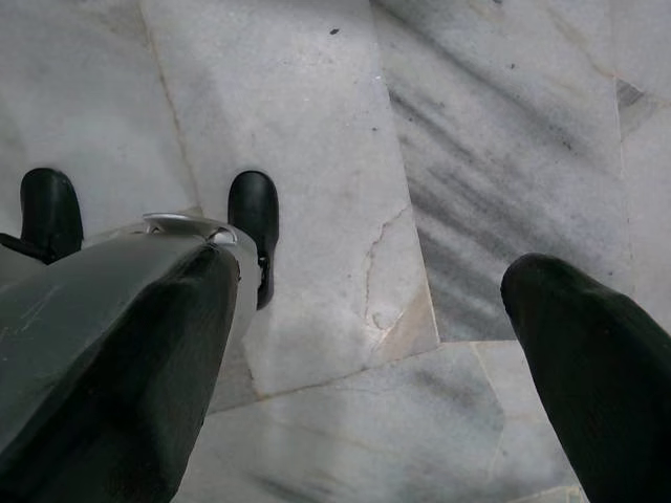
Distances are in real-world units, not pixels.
Measure the straight-line distance from the spot at <321, 108> to the spot at <552, 104>. No need to be exact.
About 324mm apart.

From where this photo was taken, how far away is the spot at <107, 48>? No need to be exact.
Estimated at 543mm.

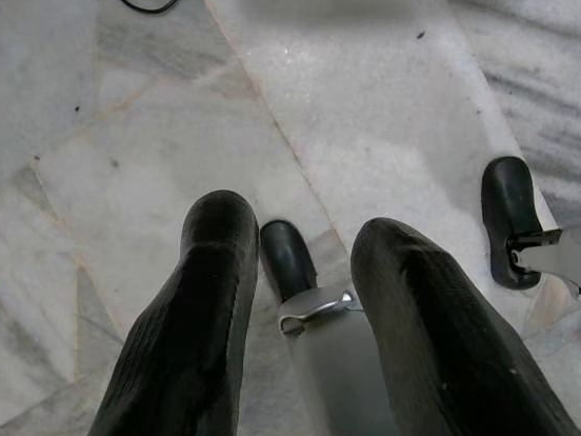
Measure the straight-line distance from the spot at <564, 150> to the spot at <23, 318>. No need to be exact.
About 839mm apart.

From where this photo was taken, how far away is the spot at <40, 65>? No need to be exact.
Estimated at 582mm.

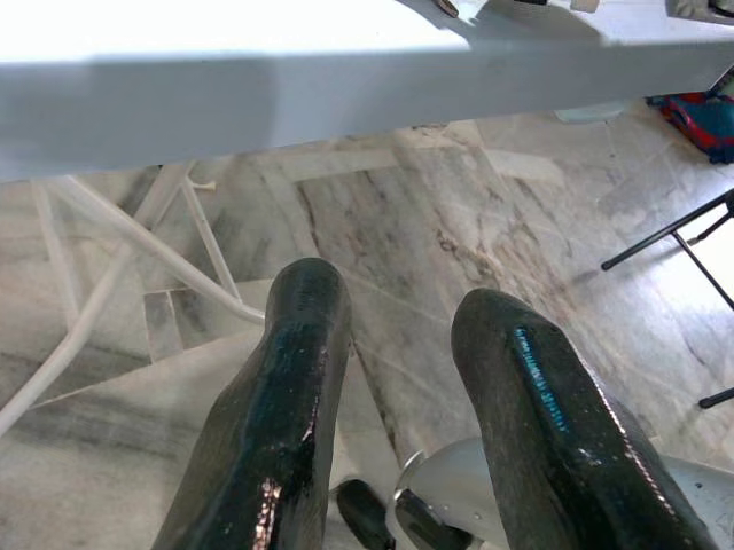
Measure the straight-line distance from the spot at <438, 177> to the spot at <263, 133>. No need to be exact.
About 1149mm apart.

From where this photo was taken, how far away is the spot at <262, 211>? No need to be exact.
Estimated at 1013mm.

